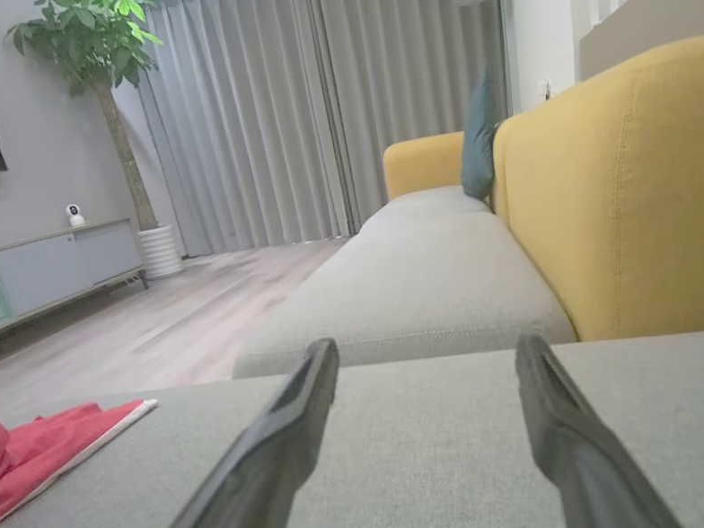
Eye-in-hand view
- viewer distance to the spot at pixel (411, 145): 2.9 meters.
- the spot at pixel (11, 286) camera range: 2.3 meters.
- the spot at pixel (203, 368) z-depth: 1.6 meters.
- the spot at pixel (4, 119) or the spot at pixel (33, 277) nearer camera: The spot at pixel (33, 277).
